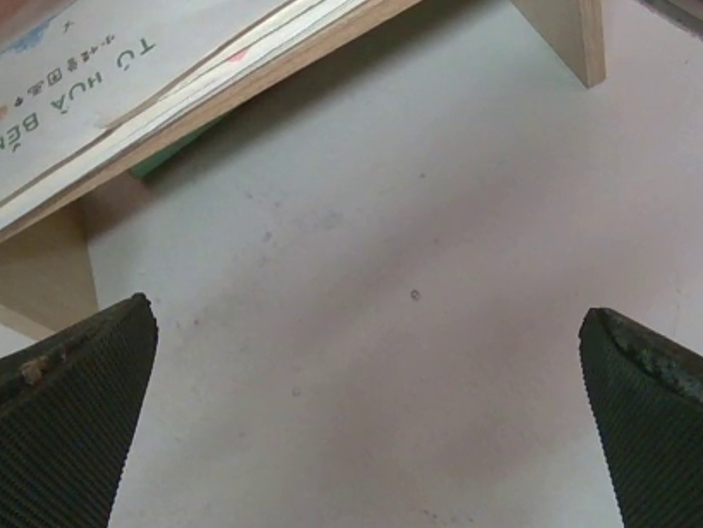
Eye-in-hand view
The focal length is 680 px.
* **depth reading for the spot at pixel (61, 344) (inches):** 4.5
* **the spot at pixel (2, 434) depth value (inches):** 3.6
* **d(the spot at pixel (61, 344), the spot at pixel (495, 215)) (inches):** 10.7
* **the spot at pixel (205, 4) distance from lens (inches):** 11.1
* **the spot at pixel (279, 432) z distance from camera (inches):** 13.5
